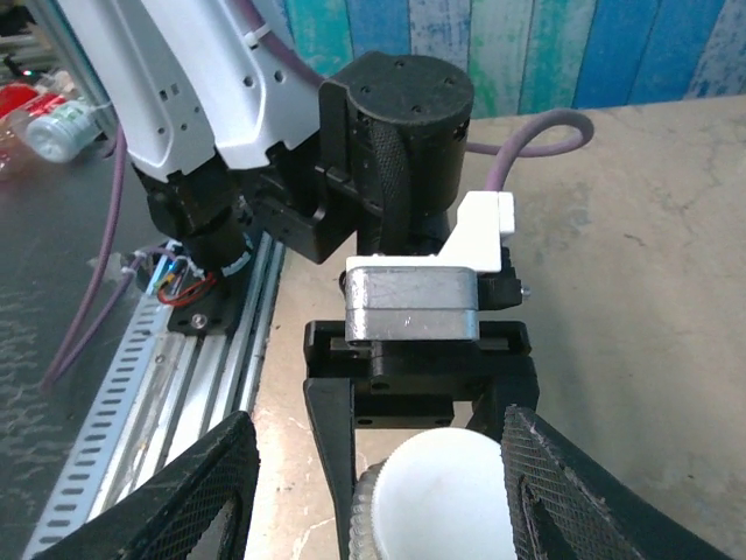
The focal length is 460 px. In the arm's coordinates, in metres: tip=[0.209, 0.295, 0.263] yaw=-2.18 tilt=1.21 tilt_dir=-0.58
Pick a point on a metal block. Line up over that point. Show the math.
Metal block: pixel (394, 302)
Going straight down, the gripper lands at: (387, 467)
Offset right in the picture ≈ 0.003 m
Offset up in the picture ≈ 0.048 m
Picture right, in the arm's axes = (cos(yaw), sin(yaw)) = (cos(-2.18), sin(-2.18)) = (-0.572, -0.820)
Picture up, in the arm's axes = (-sin(yaw), cos(yaw)) = (0.820, -0.572)
Move = offset right * picture right + offset up * picture up = 0.003 * (-0.572, -0.820) + 0.048 * (0.820, -0.572) = (0.038, -0.030) m
Target = tip + move = (0.209, 0.295) + (0.038, -0.030) = (0.247, 0.265) m
Distance to move = sqrt(0.038^2 + (-0.030)^2) = 0.048 m
Lined up to begin with (within 0.02 m)? 0.048 >= 0.02, so no
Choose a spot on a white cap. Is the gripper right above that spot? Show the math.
White cap: pixel (438, 495)
Going straight down, the gripper lands at: (387, 467)
Offset right in the picture ≈ 0.012 m
Offset up in the picture ≈ -0.005 m
Picture right, in the arm's axes = (cos(yaw), sin(yaw)) = (cos(-2.18), sin(-2.18)) = (-0.572, -0.820)
Picture up, in the arm's axes = (-sin(yaw), cos(yaw)) = (0.820, -0.572)
Move = offset right * picture right + offset up * picture up = 0.012 * (-0.572, -0.820) + (-0.005) * (0.820, -0.572) = (-0.011, -0.007) m
Target = tip + move = (0.209, 0.295) + (-0.011, -0.007) = (0.198, 0.288) m
Distance to move = sqrt((-0.011)^2 + (-0.007)^2) = 0.013 m
Lined up (within 0.02 m)? 0.013 < 0.02, so yes
